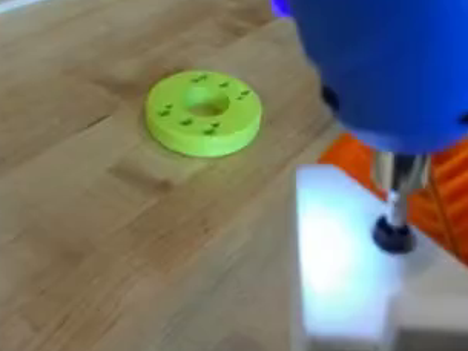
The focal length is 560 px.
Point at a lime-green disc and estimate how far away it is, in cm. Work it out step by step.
Pixel: (201, 103)
Endpoints: (145, 113), (261, 113)
Size in pixels = 261 - 145 = 116 px
Real size ~ 8.9 cm
Depth = focal length * real size / size in pixels = 560 * 8.9 / 116 = 43.0 cm
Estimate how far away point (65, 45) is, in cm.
51.4
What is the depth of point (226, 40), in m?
0.554
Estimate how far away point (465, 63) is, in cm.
8.9
